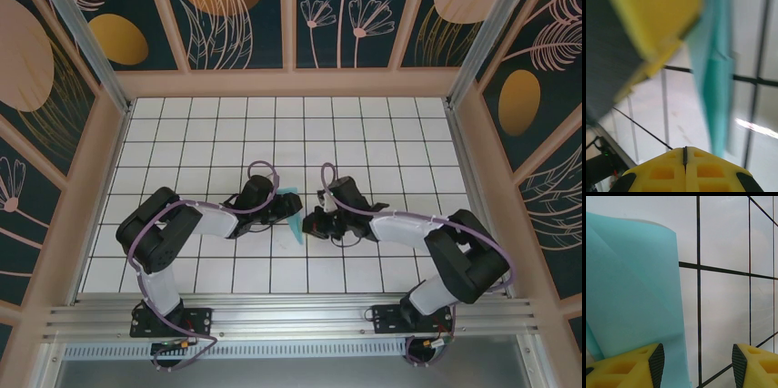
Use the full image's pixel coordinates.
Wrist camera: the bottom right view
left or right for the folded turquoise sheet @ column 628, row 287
left
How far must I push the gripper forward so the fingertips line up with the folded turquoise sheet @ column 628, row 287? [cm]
1.0
